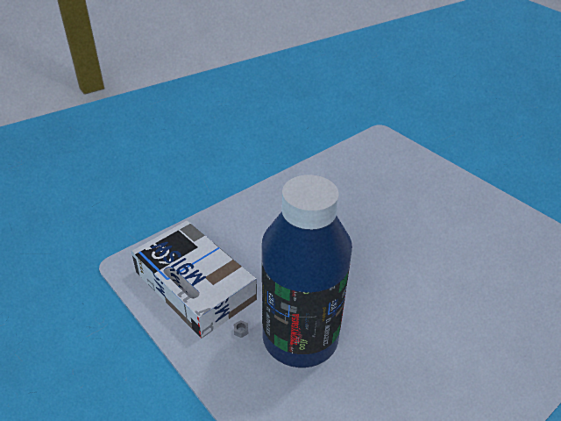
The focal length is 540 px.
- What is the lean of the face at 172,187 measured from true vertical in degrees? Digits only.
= 90
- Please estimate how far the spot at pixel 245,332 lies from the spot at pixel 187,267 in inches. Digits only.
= 2.5
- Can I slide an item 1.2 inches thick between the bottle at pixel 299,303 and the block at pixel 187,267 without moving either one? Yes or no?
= No.
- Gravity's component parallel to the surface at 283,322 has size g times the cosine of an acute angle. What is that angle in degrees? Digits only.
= 0
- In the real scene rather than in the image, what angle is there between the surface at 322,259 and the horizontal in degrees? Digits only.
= 62
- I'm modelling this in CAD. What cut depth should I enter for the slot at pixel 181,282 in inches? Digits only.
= 0.5
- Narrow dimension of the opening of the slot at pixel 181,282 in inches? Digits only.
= 0.3
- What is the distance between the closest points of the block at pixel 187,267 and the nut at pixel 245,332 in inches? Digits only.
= 0.3
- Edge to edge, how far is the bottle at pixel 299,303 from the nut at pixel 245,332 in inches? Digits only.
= 0.4
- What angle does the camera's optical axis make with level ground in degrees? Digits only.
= 41
